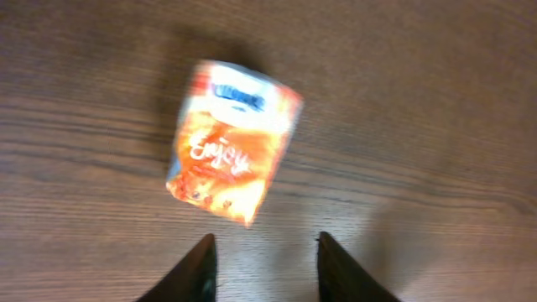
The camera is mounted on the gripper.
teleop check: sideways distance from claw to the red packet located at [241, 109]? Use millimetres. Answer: left by 14 millimetres
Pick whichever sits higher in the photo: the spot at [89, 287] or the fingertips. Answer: the fingertips
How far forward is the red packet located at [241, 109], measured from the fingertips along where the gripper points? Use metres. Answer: roughly 0.066 metres
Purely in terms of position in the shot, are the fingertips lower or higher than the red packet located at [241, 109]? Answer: lower
